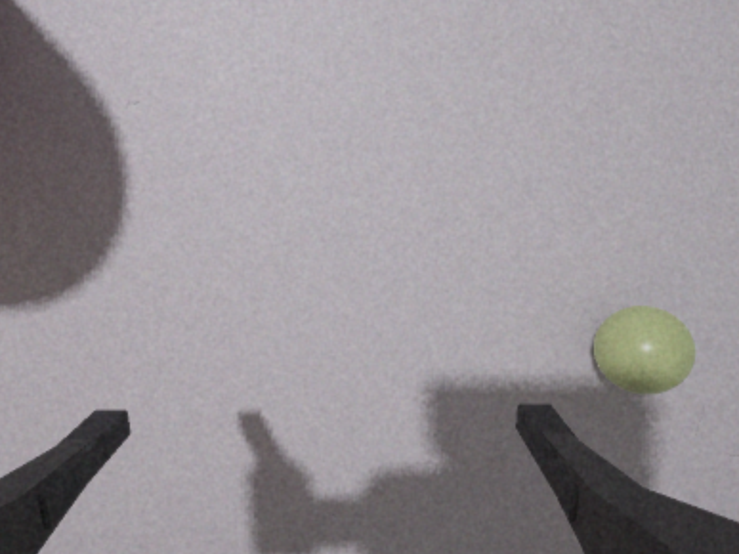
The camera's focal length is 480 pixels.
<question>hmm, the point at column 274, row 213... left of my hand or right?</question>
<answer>left</answer>
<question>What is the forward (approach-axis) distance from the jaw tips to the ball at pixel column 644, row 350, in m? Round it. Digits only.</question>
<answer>0.04</answer>
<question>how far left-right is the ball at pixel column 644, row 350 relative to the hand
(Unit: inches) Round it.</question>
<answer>right: 4</answer>
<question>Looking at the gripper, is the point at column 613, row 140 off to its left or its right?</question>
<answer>right</answer>
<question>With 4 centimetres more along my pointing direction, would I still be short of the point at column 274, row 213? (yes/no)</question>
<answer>Yes.</answer>
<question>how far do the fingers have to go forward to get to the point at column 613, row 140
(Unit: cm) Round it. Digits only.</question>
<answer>7</answer>
